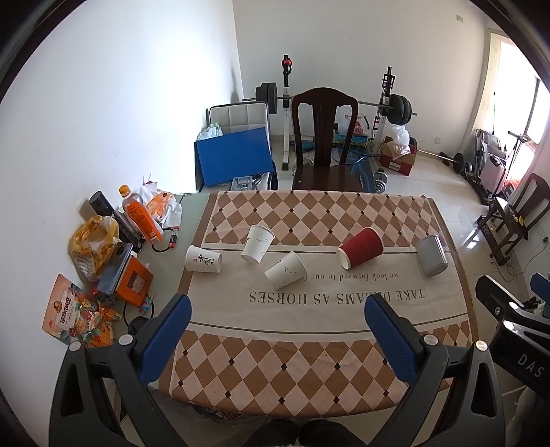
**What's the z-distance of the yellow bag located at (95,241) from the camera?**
Approximately 41.6 centimeters.

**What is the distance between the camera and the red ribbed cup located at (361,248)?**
50.3 centimeters, roughly.

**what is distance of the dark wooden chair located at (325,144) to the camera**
That's 125.4 centimeters.

